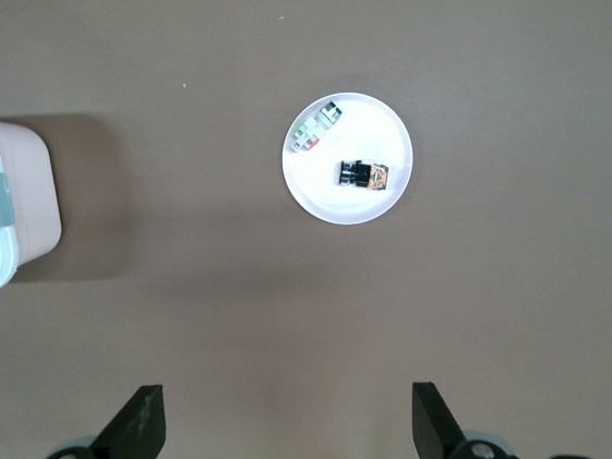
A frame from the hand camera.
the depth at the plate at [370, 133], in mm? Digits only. 599
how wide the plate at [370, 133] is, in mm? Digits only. 182
